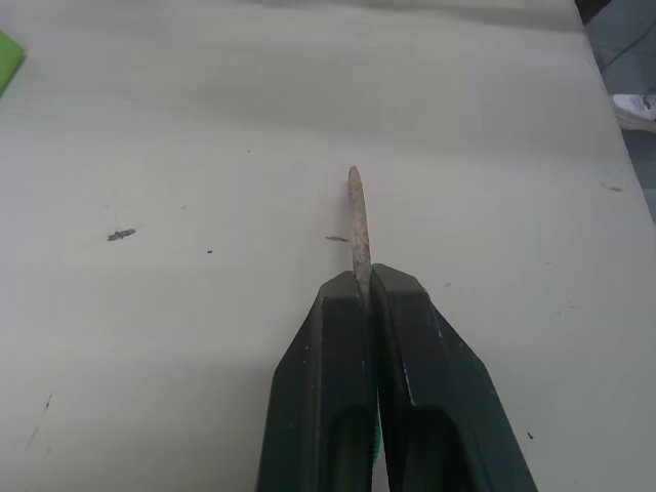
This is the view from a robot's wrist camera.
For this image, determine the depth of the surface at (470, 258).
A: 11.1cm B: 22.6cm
A
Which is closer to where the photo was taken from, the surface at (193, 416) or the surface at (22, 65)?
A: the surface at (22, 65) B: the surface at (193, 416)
B
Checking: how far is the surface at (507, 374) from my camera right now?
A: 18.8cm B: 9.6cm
B
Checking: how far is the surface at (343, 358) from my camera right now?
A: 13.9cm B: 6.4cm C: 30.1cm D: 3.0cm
B
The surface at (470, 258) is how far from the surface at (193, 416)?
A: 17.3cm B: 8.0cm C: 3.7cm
B
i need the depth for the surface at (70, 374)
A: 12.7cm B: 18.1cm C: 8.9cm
C
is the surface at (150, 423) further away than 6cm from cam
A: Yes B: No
A
